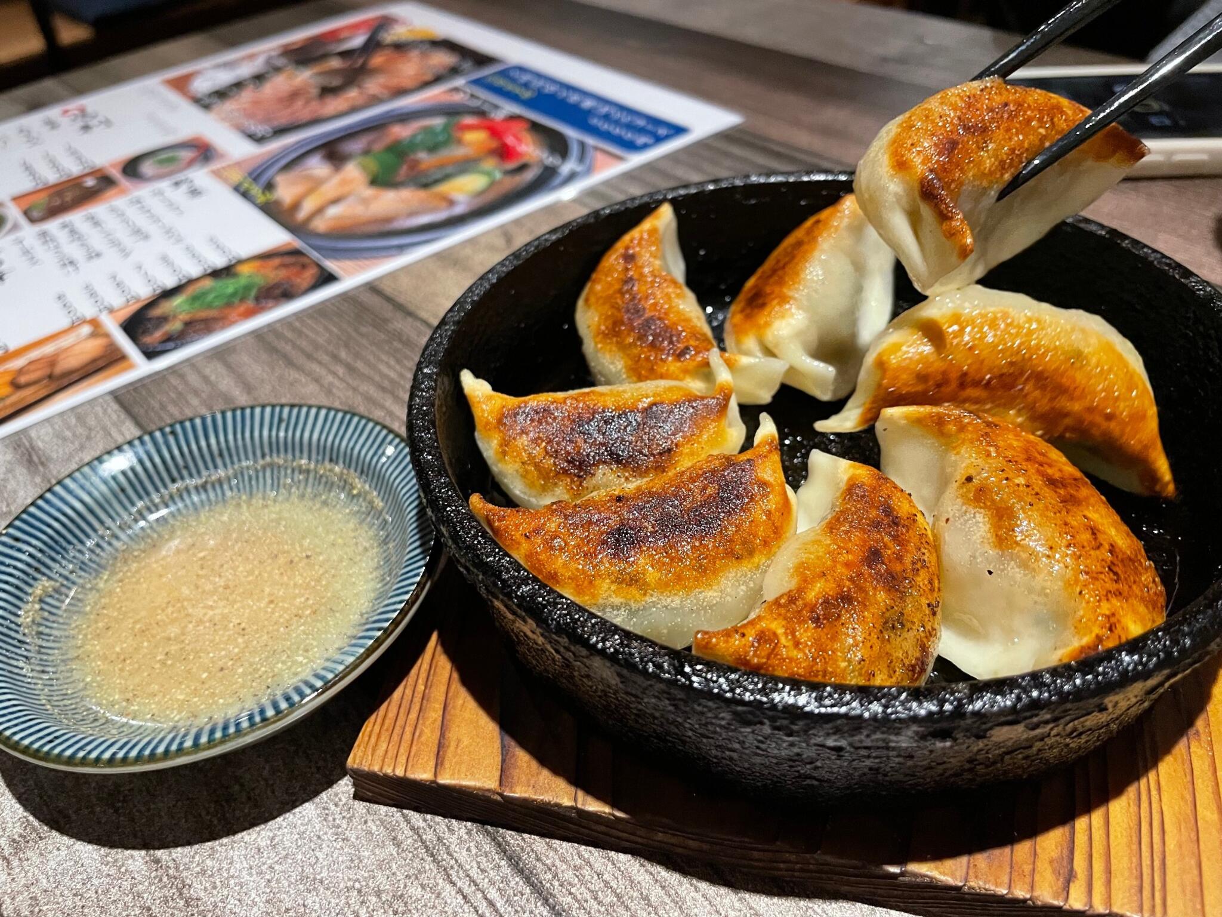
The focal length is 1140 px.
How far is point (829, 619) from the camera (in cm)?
20.7
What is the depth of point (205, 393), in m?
0.34
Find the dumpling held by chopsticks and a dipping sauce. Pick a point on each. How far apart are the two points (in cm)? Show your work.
Dumpling held by chopsticks: pixel (971, 172), depth ~ 25.5 cm
Dipping sauce: pixel (224, 606), depth ~ 25.9 cm
Difference in the image plane ~ 19.4 cm
Depth difference = 25.9 - 25.5 = 0.4 cm
Total distance = sqrt(difference in the image plane**2 + depth difference**2) = sqrt(19.4**2 + 0.4**2) = 19.4 cm
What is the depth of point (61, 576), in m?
0.27
